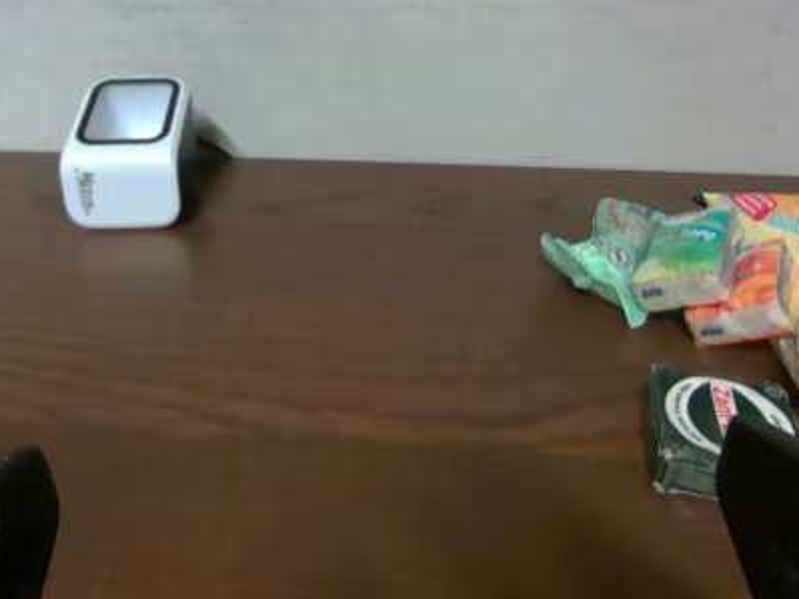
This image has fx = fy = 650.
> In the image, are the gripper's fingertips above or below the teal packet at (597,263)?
In the image, the gripper's fingertips are below the teal packet at (597,263).
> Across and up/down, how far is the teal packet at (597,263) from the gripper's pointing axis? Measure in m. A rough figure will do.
The in-plane displacement from the gripper axis to the teal packet at (597,263) amounts to 0.14 meters to the right and 0.11 meters down.
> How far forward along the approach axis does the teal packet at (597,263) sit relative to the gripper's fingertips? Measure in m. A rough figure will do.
It's 0.31 meters.
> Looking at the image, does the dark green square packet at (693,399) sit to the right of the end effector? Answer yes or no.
Yes.
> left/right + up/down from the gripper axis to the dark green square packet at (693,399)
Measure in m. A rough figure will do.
Move the gripper 0.16 meters to the right and 0.12 meters down.
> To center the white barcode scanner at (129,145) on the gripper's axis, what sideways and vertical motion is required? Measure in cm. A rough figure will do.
The in-plane displacement from the gripper axis to the white barcode scanner at (129,145) amounts to 18 centimeters to the left and 6 centimeters down.
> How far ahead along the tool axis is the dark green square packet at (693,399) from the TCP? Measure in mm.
Approximately 187 millimeters.
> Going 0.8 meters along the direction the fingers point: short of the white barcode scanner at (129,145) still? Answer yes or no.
No.
